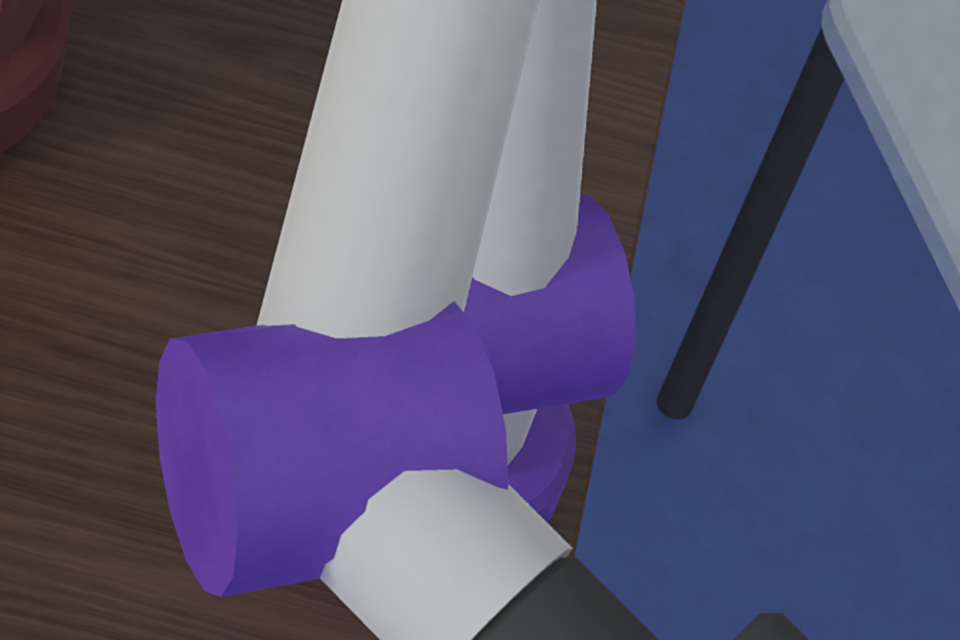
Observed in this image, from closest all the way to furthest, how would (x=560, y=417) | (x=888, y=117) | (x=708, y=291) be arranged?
(x=560, y=417)
(x=888, y=117)
(x=708, y=291)

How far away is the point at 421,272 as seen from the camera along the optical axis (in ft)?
2.978

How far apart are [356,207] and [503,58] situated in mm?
68

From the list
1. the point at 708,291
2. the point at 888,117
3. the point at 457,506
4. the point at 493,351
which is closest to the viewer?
the point at 457,506

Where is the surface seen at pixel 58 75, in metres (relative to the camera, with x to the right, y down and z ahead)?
(-0.167, -0.097, 1.268)

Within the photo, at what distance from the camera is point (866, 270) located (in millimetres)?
2533

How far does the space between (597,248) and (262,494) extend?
271 mm

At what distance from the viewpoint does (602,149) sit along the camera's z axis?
4.351ft

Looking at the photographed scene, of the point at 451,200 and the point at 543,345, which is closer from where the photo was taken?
the point at 451,200

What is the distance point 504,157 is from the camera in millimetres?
1070

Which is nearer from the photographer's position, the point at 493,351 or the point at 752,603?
the point at 493,351

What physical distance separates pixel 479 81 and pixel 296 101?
0.385 meters

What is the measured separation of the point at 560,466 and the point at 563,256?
0.109 meters

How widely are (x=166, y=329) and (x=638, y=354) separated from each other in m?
1.234

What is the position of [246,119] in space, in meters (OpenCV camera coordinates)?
(-0.095, -0.081, 1.295)

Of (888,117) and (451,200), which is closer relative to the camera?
(451,200)

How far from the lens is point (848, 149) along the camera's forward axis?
2.606 meters

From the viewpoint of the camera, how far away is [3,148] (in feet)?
4.109

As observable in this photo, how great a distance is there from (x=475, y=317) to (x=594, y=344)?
47 mm

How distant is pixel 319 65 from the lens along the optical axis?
132.1 cm

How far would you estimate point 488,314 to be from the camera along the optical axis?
109.3cm

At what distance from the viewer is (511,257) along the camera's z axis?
3.574 feet

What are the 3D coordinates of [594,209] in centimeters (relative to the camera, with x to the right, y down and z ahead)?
(4.0, -3.9, 112.6)
